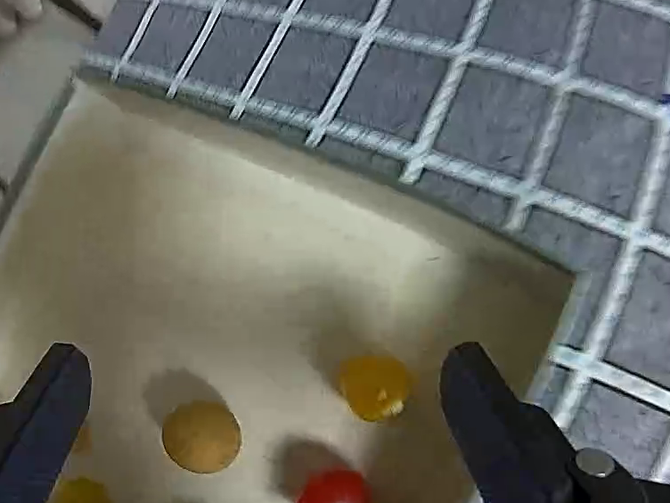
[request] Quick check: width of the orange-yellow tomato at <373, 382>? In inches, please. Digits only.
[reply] 0.8
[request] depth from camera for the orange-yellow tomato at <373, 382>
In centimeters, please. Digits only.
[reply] 15.4
